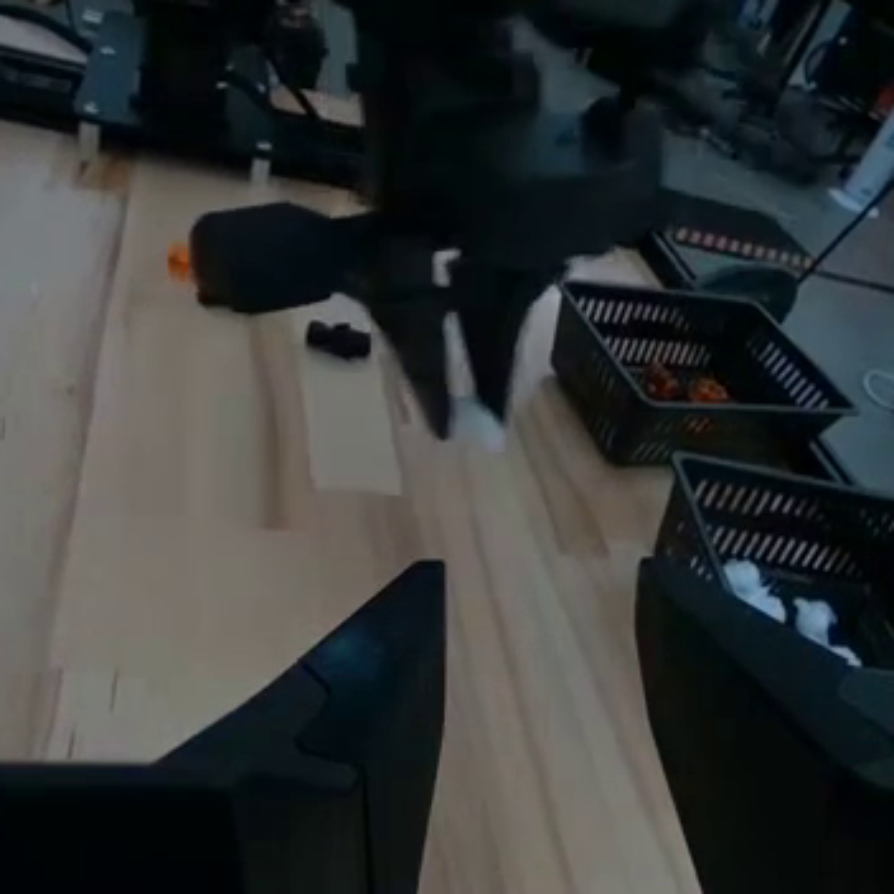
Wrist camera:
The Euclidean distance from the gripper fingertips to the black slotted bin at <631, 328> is 0.42 m.
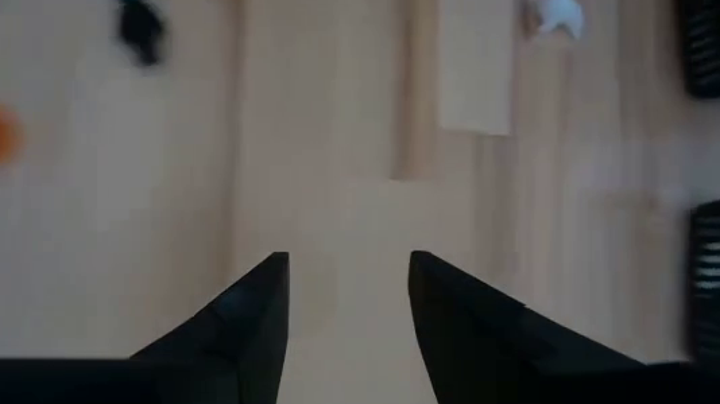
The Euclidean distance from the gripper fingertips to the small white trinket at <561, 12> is 0.20 m.
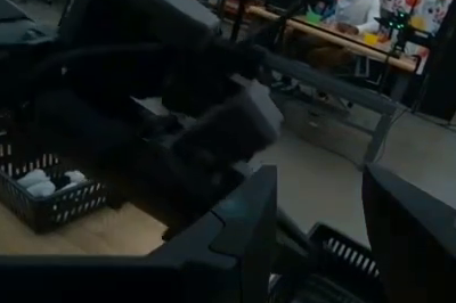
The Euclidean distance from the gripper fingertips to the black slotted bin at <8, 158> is 0.39 m.
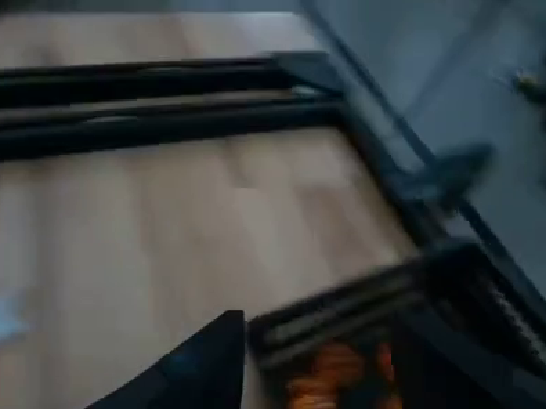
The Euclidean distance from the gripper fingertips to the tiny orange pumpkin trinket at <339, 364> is 0.14 m.
